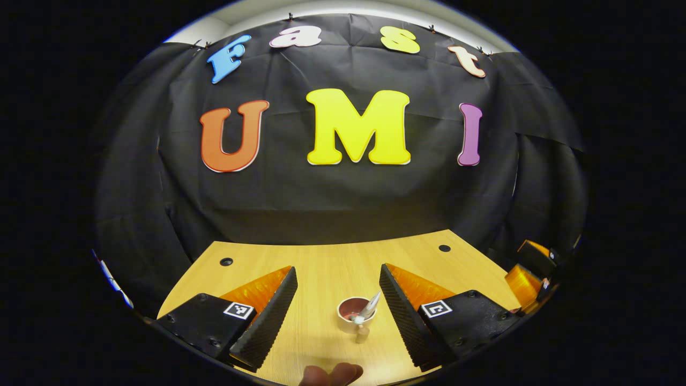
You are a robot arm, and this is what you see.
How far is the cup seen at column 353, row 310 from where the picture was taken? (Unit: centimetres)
28 centimetres
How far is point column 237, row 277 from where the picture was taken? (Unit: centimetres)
38 centimetres
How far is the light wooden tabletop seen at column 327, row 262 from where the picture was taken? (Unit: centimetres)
50 centimetres
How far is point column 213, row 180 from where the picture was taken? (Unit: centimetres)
49 centimetres
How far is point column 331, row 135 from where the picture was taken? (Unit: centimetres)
50 centimetres
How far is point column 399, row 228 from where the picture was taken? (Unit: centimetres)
63 centimetres
